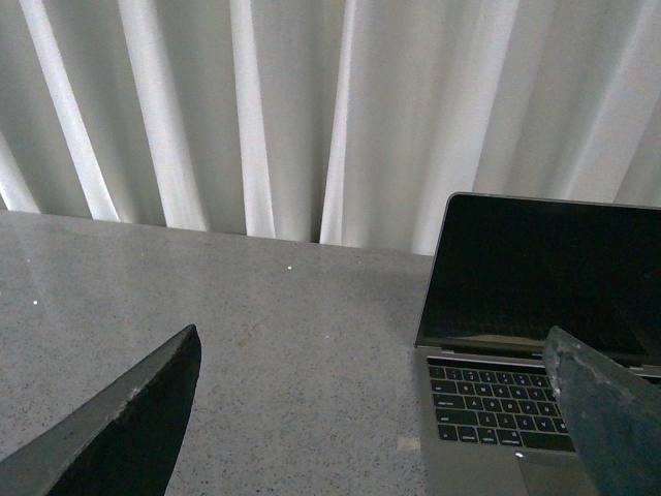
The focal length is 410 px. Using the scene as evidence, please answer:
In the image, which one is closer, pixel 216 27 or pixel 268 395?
pixel 268 395

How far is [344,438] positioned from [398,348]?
5.62 inches

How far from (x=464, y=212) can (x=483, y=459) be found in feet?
0.726

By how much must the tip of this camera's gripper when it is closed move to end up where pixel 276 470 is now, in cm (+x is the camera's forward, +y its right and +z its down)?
(24.9, -5.5, 16.4)

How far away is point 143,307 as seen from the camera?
1.735 feet

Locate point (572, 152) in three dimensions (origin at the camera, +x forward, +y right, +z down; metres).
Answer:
(0.571, 0.338, -0.142)

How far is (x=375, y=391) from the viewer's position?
43.1 centimetres

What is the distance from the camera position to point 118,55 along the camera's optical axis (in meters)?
0.587

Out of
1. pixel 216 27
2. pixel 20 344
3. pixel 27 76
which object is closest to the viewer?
pixel 20 344

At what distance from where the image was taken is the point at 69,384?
1.371 ft

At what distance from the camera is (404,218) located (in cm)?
68.5

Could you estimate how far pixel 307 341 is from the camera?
492mm

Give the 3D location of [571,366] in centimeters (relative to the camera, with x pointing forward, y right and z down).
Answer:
(8.8, 5.2, 2.4)

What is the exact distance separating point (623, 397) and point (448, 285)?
1.162ft

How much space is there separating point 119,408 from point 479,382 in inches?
17.08

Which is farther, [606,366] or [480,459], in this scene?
[480,459]

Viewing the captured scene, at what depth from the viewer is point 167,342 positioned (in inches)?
3.53

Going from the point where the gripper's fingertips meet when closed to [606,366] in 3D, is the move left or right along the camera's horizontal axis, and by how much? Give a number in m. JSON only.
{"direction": "right", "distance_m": 0.047}

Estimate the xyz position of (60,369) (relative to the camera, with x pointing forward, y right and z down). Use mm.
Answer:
(435, -287, 122)

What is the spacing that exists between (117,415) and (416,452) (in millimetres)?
357

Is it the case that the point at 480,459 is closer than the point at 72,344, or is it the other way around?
the point at 480,459

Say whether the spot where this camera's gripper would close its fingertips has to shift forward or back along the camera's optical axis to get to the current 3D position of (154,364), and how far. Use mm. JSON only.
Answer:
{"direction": "back", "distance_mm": 21}

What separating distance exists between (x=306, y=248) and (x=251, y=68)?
28.1 cm

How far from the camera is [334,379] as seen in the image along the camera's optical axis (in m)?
0.441

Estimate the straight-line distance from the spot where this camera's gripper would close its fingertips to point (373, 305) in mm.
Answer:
465

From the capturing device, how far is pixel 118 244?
661 mm

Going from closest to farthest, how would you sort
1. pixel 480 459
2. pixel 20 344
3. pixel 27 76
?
pixel 480 459 → pixel 20 344 → pixel 27 76
